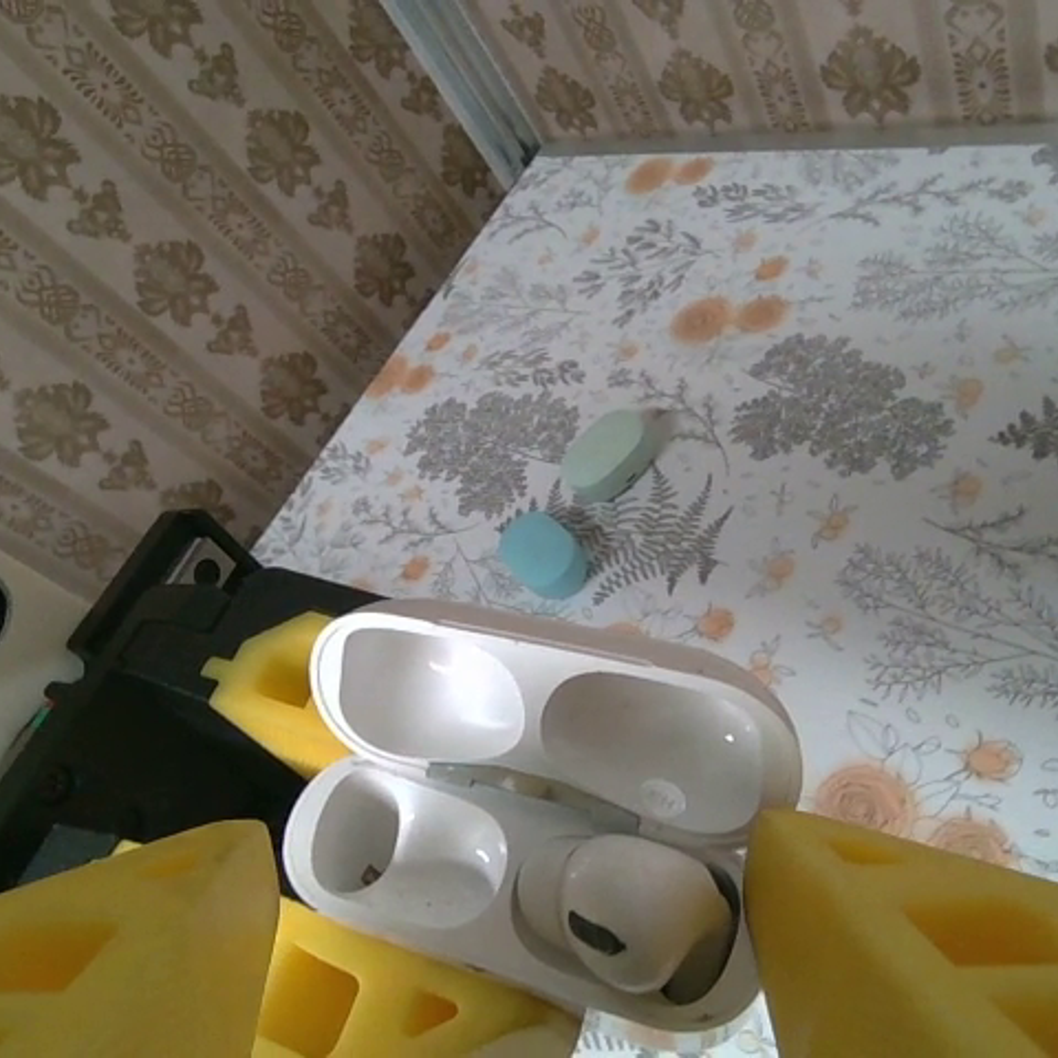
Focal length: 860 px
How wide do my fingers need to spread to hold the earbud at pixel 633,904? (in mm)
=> Around 15 mm across.
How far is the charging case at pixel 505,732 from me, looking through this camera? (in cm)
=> Somewhere near 10.1 cm.
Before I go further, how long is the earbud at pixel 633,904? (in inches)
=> 0.9 in.
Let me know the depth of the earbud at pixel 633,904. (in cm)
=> The earbud at pixel 633,904 sits about 9.0 cm away.
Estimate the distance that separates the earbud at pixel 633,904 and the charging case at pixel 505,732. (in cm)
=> Approximately 2.3 cm.
